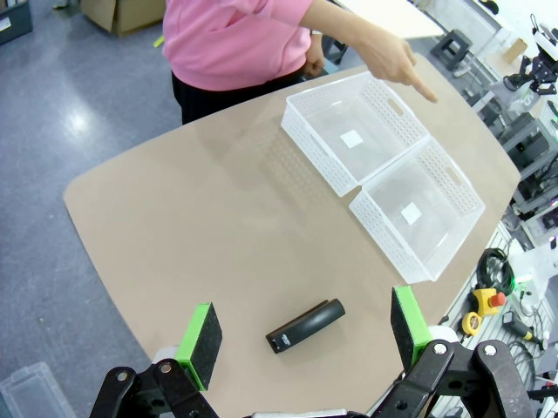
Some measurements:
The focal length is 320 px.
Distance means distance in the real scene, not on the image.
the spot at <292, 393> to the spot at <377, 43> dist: 56.3 centimeters.
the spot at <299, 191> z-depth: 57.7 centimeters.
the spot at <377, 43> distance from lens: 44.0 centimeters.
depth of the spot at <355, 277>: 54.0 centimeters.
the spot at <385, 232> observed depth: 54.1 centimeters.
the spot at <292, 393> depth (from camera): 42.6 centimeters.
